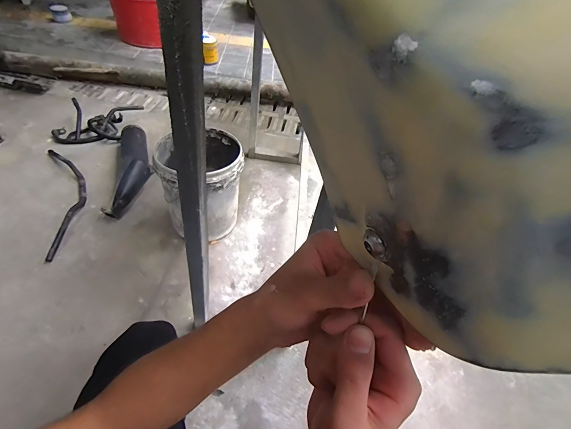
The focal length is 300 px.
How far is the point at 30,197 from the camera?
1292mm

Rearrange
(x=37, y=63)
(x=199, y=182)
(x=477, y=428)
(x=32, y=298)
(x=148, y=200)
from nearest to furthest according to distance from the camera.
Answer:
(x=199, y=182), (x=477, y=428), (x=32, y=298), (x=148, y=200), (x=37, y=63)

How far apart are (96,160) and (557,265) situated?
176.6 cm

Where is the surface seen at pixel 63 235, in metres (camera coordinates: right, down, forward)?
(-0.845, 0.082, 1.153)

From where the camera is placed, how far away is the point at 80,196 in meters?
1.29

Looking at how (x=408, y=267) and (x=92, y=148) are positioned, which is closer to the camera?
(x=408, y=267)

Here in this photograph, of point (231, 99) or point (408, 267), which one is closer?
point (408, 267)

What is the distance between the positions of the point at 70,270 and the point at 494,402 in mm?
1461

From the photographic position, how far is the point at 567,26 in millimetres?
78

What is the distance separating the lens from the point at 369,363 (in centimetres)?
18.4

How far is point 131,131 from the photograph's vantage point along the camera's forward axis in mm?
1470

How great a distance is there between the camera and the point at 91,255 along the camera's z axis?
3.727 ft

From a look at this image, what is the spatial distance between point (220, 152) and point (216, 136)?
0.06m

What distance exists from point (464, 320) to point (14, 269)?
1369 millimetres

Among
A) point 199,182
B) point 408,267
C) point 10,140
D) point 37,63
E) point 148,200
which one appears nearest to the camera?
point 408,267

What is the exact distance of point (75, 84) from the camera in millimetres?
1902

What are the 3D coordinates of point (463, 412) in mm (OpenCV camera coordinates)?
(519, 580, 884)

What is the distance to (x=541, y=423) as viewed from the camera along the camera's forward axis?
2.925ft

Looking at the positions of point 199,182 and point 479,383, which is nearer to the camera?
point 199,182

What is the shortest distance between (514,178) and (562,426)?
4.102 ft

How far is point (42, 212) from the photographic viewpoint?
1.23 m

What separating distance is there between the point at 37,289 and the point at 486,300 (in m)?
1.30

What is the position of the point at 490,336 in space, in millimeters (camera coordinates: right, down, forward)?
(87, 52, 129)
